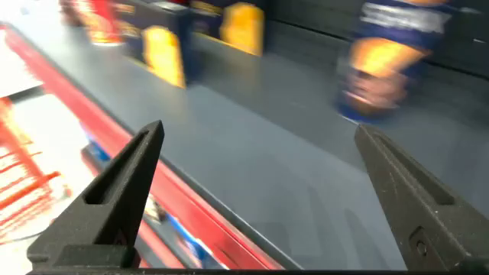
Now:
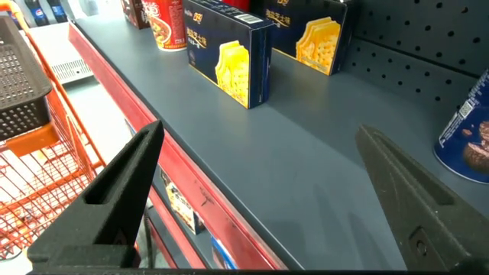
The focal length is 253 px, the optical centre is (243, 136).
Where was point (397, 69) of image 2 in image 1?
[315, 47]
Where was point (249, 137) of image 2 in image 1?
[184, 112]
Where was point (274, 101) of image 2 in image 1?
[206, 80]
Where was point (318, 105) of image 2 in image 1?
[247, 81]
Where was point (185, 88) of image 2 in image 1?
[124, 76]
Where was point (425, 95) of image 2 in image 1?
[335, 66]
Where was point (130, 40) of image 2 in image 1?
[68, 37]
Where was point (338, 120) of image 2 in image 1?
[262, 91]
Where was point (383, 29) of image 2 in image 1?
[296, 11]
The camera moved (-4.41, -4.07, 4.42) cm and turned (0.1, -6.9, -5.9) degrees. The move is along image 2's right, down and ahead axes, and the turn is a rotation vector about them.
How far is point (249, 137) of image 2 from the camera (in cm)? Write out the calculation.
In image 1: (184, 112)
Lens distortion: small
Corrected for the turn = (184, 112) rotated by (-0.1, 6.9, 5.9) degrees = (218, 109)
Parallax in x = 218 − 249 = -31 px
Pixels from centre = 218 − 243 = -25 px
Depth = (focal length × move right − pixels from centre × move ahead) ÷ parallax = (253 × (-4.41) − (-25) × 4.42) ÷ (-31) = (-1115.73 − (-110.5)) ÷ (-31) = -1005.23 ÷ (-31) = 32.4 cm
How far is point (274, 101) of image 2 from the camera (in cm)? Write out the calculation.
In image 1: (206, 80)
Lens distortion: small
Corrected for the turn = (206, 80) rotated by (-0.1, 6.9, 5.9) degrees = (243, 79)
Parallax in x = 243 − 274 = -31 px
Pixels from centre = 243 − 243 = 0 px
Depth = (focal length × move right − pixels from centre × move ahead) ÷ parallax = (253 × (-4.41) − 0 × 4.42) ÷ (-31) = (-1115.73 − 0) ÷ (-31) = -1115.73 ÷ (-31) = 36.0 cm
